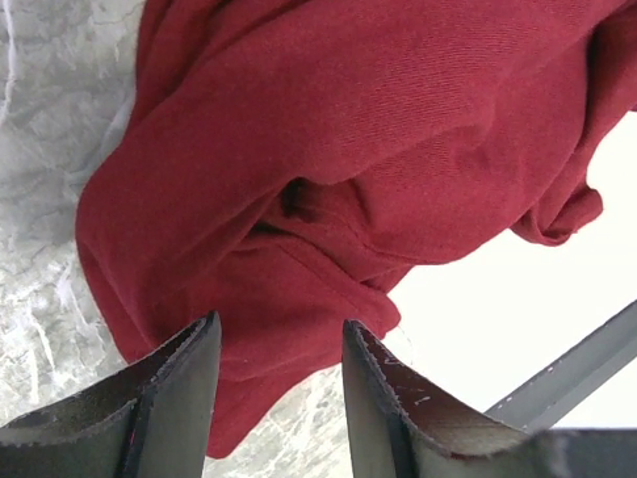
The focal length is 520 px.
I need the actual distance from the point at (529,25) to the point at (146,427), not the on-screen one. In cm, please.
=> 15.9 cm
distance from camera to the point at (146,427) (cm)?
=> 7.9 cm
the camera and the point at (302,13) less than 6 cm apart? Reply YES or NO.
=> NO
I'd like the distance from the camera to the point at (529,25). In cm, please.
=> 16.5 cm
How far does the point at (302,13) sit from the point at (88,74) (cm)?
=> 6.2 cm
Let me know the depth of the point at (12,258). In cm, please.
=> 15.5 cm
What depth would a depth sensor at the camera report for the point at (88,74) (cm)?
=> 14.5 cm
